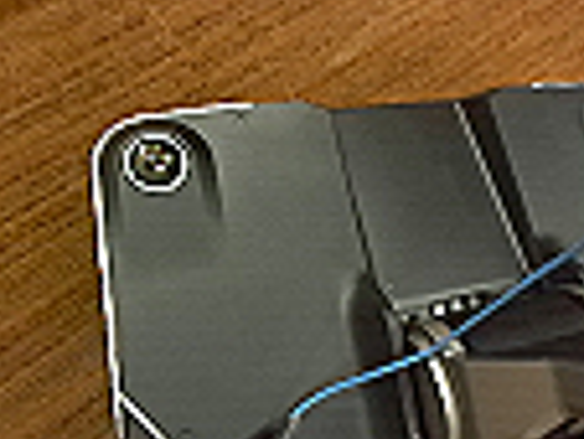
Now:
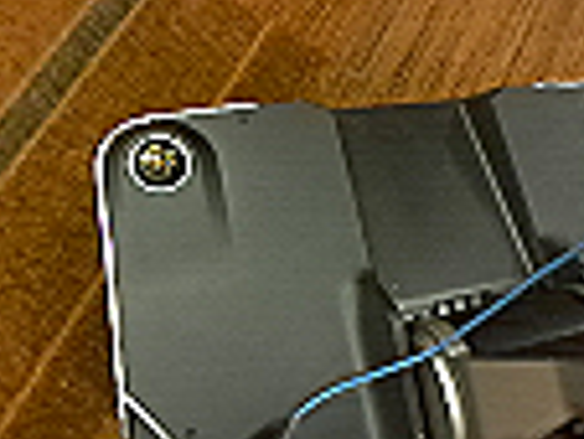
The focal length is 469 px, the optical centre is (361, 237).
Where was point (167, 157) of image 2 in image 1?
moved
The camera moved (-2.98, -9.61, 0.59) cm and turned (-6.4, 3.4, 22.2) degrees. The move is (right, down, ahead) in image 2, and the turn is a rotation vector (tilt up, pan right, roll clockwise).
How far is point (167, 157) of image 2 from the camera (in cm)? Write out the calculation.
Match in image 1: it moved, so can't triangulate
Estimated depth ≈ 41.6 cm
